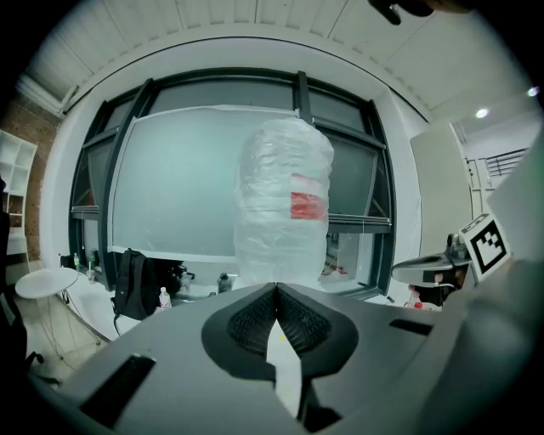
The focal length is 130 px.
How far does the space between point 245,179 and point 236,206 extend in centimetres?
6.9

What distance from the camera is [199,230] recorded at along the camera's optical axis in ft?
2.640

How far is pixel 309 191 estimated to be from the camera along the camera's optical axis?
0.916ft

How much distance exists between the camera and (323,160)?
0.934 feet

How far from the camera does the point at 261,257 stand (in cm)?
26.0

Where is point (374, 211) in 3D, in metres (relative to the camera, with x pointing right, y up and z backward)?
(1.060, 0.073, -1.144)

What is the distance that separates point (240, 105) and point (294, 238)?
1204 mm

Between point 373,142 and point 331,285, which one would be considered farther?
point 331,285

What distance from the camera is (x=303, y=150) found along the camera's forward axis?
263 millimetres

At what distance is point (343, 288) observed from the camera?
1128 mm

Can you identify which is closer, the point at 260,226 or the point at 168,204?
the point at 260,226

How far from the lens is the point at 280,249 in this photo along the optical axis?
0.247m

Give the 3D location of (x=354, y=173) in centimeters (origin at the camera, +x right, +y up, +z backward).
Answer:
(78.4, 43.2, -109.3)

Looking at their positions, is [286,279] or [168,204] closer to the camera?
[286,279]

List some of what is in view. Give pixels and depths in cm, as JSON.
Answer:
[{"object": "bottle", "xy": [282, 205], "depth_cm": 25.8}]

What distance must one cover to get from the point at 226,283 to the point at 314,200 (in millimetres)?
982

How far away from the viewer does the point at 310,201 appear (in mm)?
279

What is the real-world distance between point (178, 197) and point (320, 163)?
3.037 ft
